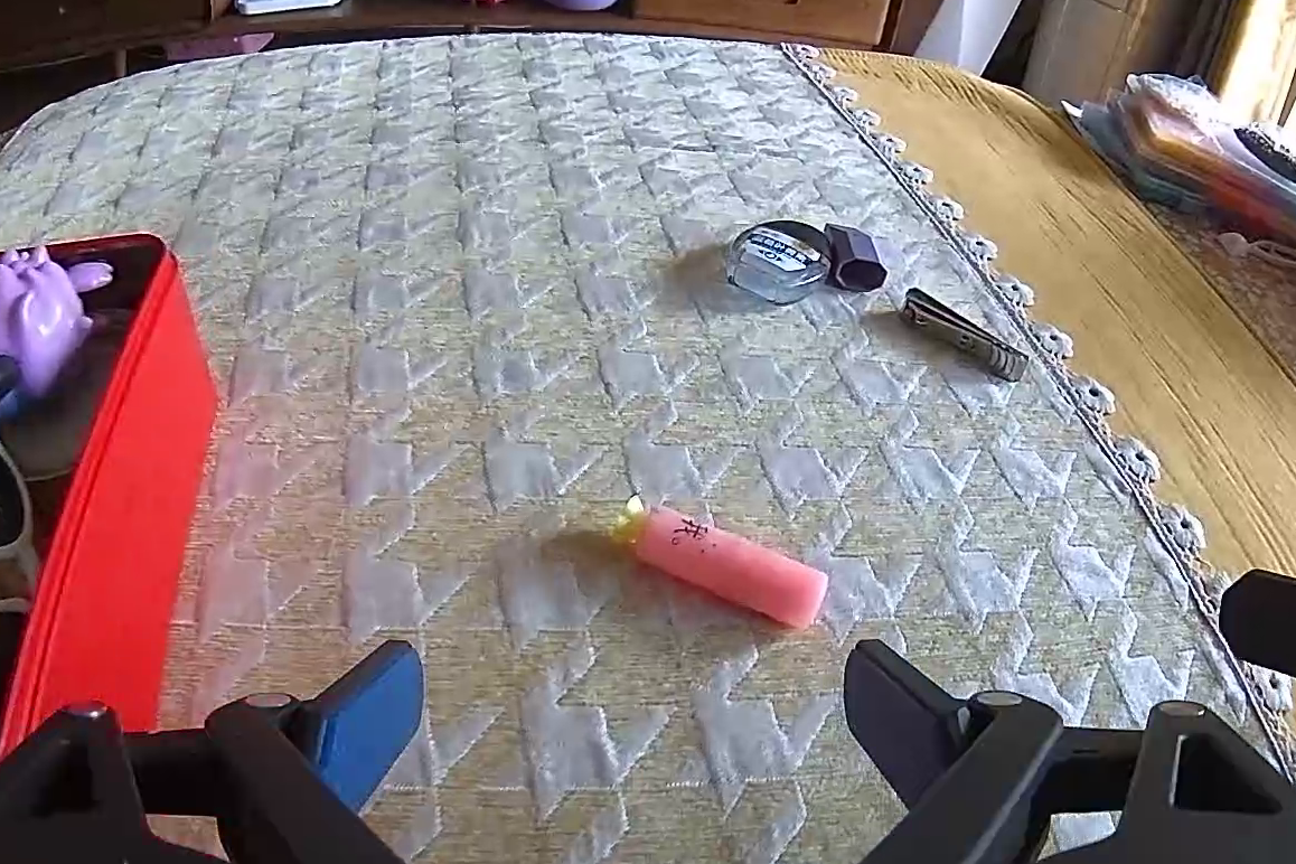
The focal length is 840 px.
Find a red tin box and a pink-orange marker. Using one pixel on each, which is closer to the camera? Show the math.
Red tin box: pixel (149, 438), depth ~ 19.9 cm
Pink-orange marker: pixel (733, 569), depth ~ 22.4 cm
Depths: 19.9 < 22.4
Closer: red tin box
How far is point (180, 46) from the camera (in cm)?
149.5
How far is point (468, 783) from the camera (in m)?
0.187
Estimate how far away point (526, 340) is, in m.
0.296
